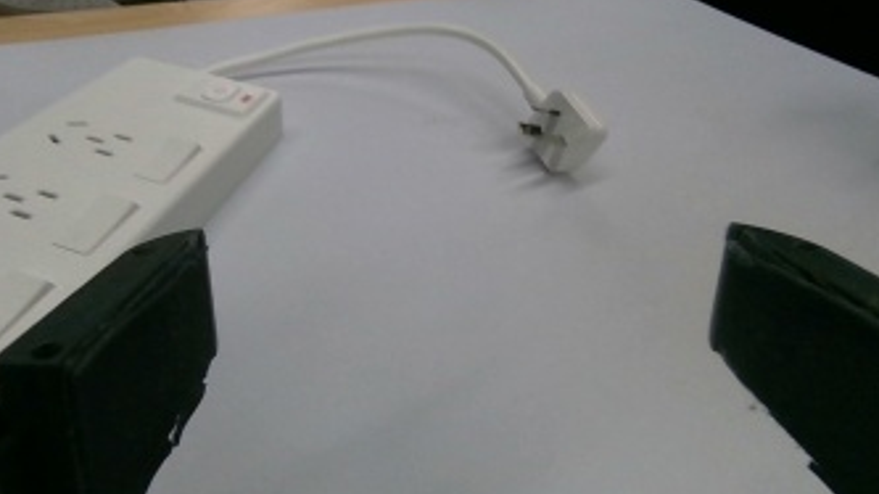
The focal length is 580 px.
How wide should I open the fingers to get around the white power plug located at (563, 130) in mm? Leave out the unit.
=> 34
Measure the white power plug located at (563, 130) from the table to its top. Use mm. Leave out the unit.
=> 38
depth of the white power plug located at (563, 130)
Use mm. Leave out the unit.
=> 298
